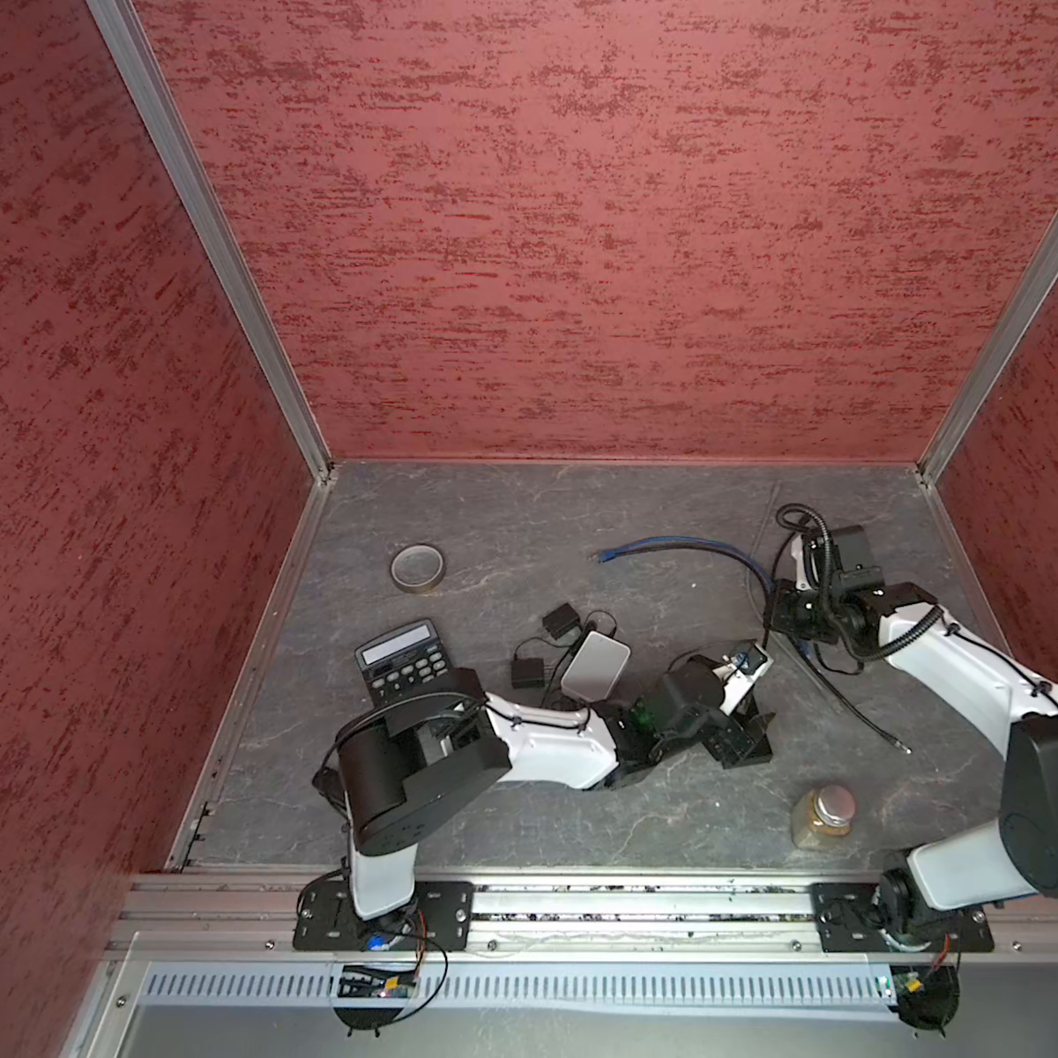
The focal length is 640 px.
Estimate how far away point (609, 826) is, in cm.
82.4
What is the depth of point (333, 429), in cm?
121.7
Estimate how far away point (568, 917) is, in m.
0.765
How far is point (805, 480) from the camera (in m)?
1.224
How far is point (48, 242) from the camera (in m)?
0.649
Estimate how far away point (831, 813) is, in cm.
73.2
